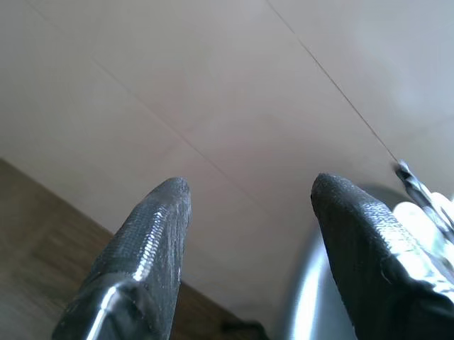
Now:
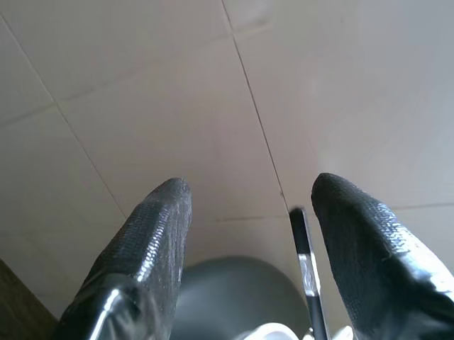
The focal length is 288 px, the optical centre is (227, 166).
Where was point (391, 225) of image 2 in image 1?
on the gripper
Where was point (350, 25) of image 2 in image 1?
[419, 73]
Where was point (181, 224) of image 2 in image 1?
on the gripper
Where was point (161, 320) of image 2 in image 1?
on the gripper
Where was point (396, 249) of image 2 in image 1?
on the gripper
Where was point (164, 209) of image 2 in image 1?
on the gripper
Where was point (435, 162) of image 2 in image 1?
out of view
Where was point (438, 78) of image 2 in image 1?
out of view
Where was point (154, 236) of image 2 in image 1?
on the gripper
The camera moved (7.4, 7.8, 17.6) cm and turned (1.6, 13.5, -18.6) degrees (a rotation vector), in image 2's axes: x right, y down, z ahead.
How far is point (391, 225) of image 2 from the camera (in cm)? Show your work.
Same point in image 1: it moves with the camera, so can't triangulate
Depth by eye ≈ 6.5 cm
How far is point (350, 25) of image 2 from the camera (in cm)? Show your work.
Same point in image 1: (419, 73)
Lens distortion: small
With the camera's turn undone = (419, 73) rotated by (-1.6, -13.5, 18.6) degrees = (348, 140)
Disparity in y = 140 - 25 = 115 px
Pixels from centre = 140 - 166 = -26 px
Depth = (focal length * move down - pixels from centre * move ahead) / disparity = (288 * 7.8 - (-26) * 17.6) / 115 = (2246.4 - (-457.6)) / 115 = 2704 / 115 = 23.5 cm
